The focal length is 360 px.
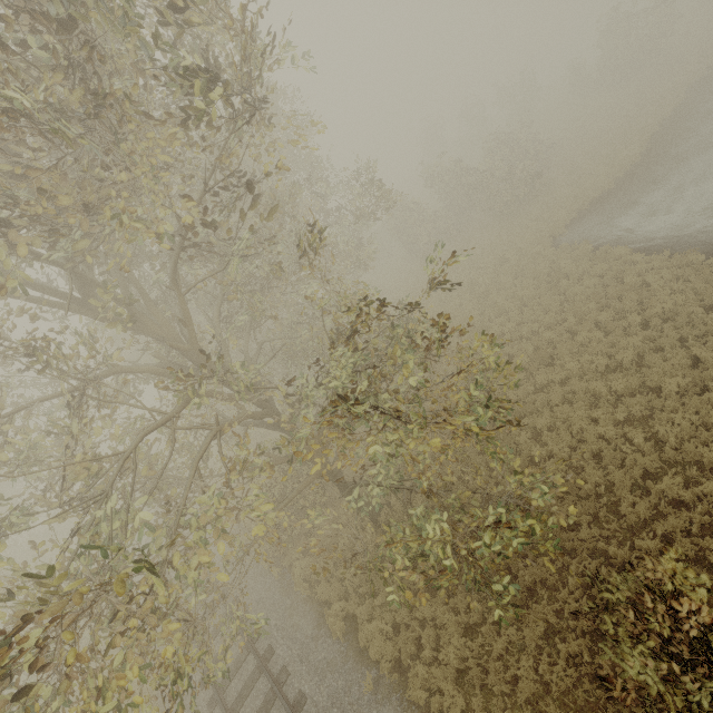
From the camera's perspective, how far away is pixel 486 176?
24031mm

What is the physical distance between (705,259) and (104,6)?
749 inches

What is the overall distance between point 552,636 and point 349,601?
5.94 m

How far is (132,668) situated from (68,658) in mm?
2129

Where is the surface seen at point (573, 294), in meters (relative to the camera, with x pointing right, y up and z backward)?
(9.88, 2.82, -16.25)

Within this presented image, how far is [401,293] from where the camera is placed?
89.2 feet

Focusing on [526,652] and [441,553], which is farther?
[526,652]

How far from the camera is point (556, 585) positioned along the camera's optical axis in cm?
923

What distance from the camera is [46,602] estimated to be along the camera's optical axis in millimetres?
3482

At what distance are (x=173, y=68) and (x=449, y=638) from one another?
13.3 m

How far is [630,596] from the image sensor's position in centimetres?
658

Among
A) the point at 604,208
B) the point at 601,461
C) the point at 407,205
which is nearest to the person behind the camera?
the point at 601,461

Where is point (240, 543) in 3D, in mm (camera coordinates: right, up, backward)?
(-3559, -5705, -10898)

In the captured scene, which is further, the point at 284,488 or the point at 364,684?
the point at 284,488

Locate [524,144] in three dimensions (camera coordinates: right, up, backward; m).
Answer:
(12.82, 16.23, -27.27)

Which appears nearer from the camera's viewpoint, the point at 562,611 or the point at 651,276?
the point at 562,611

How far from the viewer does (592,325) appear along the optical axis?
14328 millimetres

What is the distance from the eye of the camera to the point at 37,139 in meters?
6.34

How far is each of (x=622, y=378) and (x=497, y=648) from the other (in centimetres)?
916

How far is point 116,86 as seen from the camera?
223 inches

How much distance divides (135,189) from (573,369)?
14.6 meters

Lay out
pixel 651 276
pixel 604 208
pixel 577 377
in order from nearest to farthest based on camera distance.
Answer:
1. pixel 577 377
2. pixel 651 276
3. pixel 604 208

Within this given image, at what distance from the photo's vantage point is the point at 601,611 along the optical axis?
7730 millimetres
